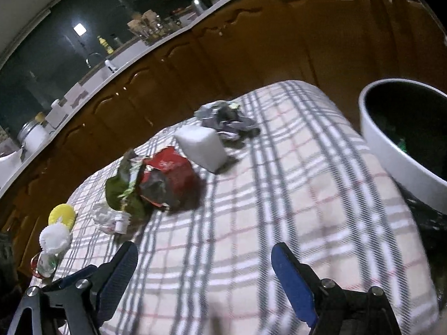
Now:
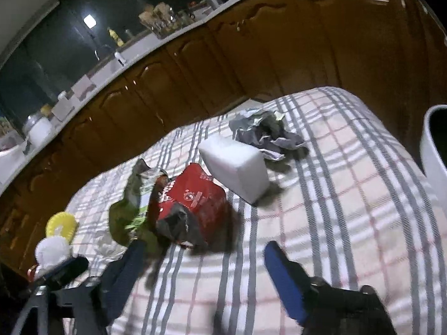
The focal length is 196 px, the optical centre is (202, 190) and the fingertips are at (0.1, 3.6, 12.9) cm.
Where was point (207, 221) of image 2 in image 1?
[178, 184]
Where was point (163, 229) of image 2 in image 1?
[146, 192]
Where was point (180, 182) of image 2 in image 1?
[158, 156]
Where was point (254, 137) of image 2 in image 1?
[215, 123]
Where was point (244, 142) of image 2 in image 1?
[207, 127]
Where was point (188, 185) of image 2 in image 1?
[164, 157]
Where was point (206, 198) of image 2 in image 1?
[176, 165]
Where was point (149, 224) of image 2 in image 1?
[136, 194]
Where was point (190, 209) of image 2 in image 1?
[163, 172]
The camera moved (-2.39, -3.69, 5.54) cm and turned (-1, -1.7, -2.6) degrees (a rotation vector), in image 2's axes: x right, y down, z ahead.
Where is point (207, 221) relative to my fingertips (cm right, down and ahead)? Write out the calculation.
Match in image 1: (178, 184)
Lens distortion: small
Without the rotation = (178, 184) rotated by (1, 1.7, 2.6) degrees = (184, 180)
Shift in y = 180 − 221 = -41 px
Pixels from centre = 180 − 190 = -10 px
Depth = (focal length × move down − pixels from centre × move ahead) / shift = (196 × (-3.69) − (-10) × 5.54) / (-41) = (-723.24 − (-55.4)) / (-41) = -667.84 / (-41) = 16.3 cm
Right of the camera = (x − centre x) × depth / focal length = (207 − 202) × 16.3 / 196 = 0.4 cm
Down from the camera = (y − centre y) × depth / focal length = (221 − 190) × 16.3 / 196 = 2.6 cm
From the fingertips = (right, down, depth) − fingertips = (0.4, 2.6, 16.3) − (0.1, 3.6, 12.9) = (0.3, -1.0, 3.4) cm
Is that point where the fingertips would close? no
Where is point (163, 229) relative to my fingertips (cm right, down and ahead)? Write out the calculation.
Match in image 1: (146, 192)
Lens distortion: small
Without the rotation = (146, 192) rotated by (1, 1.7, 2.6) degrees = (152, 186)
Shift in y = 186 − 229 = -43 px
Pixels from centre = 186 − 190 = -4 px
Depth = (focal length × move down − pixels from centre × move ahead) / shift = (196 × (-3.69) − (-4) × 5.54) / (-43) = (-723.24 − (-22.16)) / (-43) = -701.08 / (-43) = 16.3 cm
Right of the camera = (x − centre x) × depth / focal length = (163 − 202) × 16.3 / 196 = -3.2 cm
Down from the camera = (y − centre y) × depth / focal length = (229 − 190) × 16.3 / 196 = 3.2 cm
From the fingertips = (right, down, depth) − fingertips = (-3.2, 3.2, 16.3) − (0.1, 3.6, 12.9) = (-3.3, -0.4, 3.4) cm
Is that point where the fingertips would close? no
